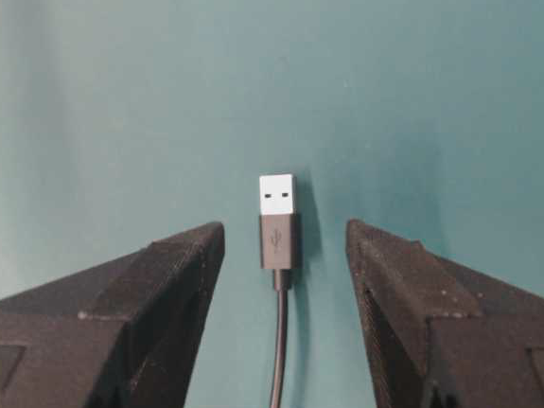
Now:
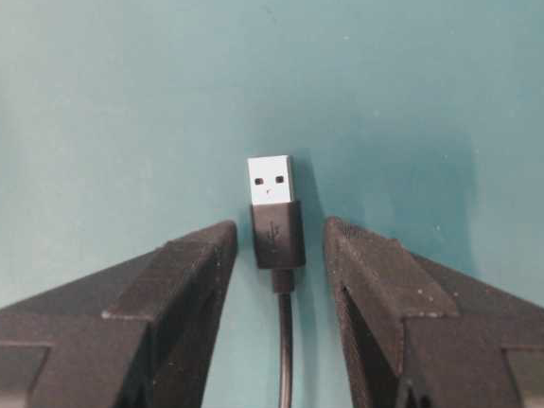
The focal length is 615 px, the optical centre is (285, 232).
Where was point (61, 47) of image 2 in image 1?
[97, 123]
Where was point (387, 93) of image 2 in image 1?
[346, 169]
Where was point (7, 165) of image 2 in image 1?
[41, 211]
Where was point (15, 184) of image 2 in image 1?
[46, 227]
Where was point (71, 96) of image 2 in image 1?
[100, 159]
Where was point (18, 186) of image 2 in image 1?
[48, 229]
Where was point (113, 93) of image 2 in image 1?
[133, 159]
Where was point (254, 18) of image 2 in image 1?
[247, 108]
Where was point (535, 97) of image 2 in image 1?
[460, 177]
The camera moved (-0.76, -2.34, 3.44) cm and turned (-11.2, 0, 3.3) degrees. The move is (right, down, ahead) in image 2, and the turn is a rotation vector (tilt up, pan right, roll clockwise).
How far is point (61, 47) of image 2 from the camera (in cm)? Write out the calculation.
In image 1: (97, 123)
Lens distortion: small
With the camera's turn undone = (97, 123) rotated by (11.2, 0, -3.3) degrees = (77, 5)
Shift in y = 5 - 47 = -42 px
Pixels from centre = 5 - 232 = -227 px
Depth = (focal length × move down - pixels from centre × move ahead) / shift = (615 × (-2.34) - (-227) × 3.44) / (-42) = (-1439.1 - (-780.88)) / (-42) = -658.22 / (-42) = 15.7 cm
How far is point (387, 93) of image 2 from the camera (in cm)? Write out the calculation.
In image 1: (346, 169)
Lens distortion: small
With the camera's turn undone = (346, 169) rotated by (11.2, 0, -3.3) degrees = (341, 40)
Shift in y = 40 - 93 = -53 px
Pixels from centre = 40 - 232 = -192 px
Depth = (focal length × move down - pixels from centre × move ahead) / shift = (615 × (-2.34) - (-192) × 3.44) / (-53) = (-1439.1 - (-660.48)) / (-53) = -778.62 / (-53) = 14.7 cm
